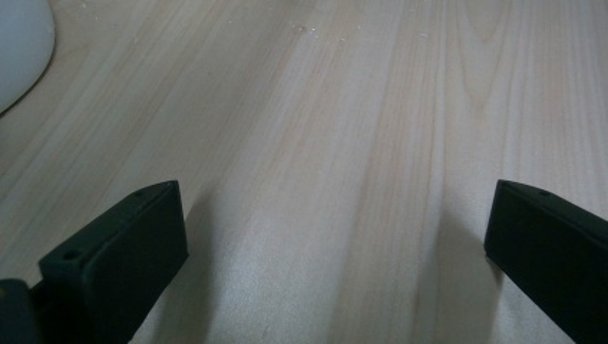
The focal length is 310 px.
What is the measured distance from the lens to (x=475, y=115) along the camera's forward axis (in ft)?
0.39

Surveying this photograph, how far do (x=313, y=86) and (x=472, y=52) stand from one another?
7.3 centimetres

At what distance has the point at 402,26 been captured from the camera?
14.2 centimetres

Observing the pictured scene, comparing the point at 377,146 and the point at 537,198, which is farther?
the point at 377,146

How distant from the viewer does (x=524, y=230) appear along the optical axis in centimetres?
7.0

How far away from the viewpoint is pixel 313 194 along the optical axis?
0.10 meters

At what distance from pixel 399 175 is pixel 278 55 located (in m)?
0.07

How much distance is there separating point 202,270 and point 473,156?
99mm

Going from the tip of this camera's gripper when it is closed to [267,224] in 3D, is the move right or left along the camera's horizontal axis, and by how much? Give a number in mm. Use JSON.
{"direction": "left", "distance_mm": 22}

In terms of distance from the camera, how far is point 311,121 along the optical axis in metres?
0.12

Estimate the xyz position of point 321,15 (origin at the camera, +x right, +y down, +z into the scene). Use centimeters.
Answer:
(0.9, -7.3, 14.5)

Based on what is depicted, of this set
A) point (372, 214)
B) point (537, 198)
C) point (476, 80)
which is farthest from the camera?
point (476, 80)

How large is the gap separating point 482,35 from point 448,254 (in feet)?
0.34

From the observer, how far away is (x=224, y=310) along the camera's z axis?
0.09 meters

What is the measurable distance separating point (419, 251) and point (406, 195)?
1.9 cm

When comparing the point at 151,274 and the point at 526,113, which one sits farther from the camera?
the point at 526,113

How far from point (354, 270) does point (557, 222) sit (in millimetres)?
51

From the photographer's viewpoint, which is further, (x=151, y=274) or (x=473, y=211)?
(x=473, y=211)

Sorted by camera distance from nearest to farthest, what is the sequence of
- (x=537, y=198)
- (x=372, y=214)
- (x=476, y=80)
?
(x=537, y=198)
(x=372, y=214)
(x=476, y=80)

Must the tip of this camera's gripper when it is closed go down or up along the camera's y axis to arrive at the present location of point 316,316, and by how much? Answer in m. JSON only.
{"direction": "down", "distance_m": 0.034}

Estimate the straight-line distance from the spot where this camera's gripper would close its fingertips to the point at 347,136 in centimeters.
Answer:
2.0

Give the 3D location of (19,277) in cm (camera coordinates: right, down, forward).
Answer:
(-8.3, 3.1, 9.0)

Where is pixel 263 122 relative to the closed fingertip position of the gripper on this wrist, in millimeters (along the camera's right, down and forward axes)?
(-26, -25, 4)

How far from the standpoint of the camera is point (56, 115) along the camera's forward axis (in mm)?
118

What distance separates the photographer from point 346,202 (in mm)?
102

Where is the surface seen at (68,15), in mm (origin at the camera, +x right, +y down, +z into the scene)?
(-110, -73, 144)

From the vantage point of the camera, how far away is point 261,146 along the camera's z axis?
112 millimetres
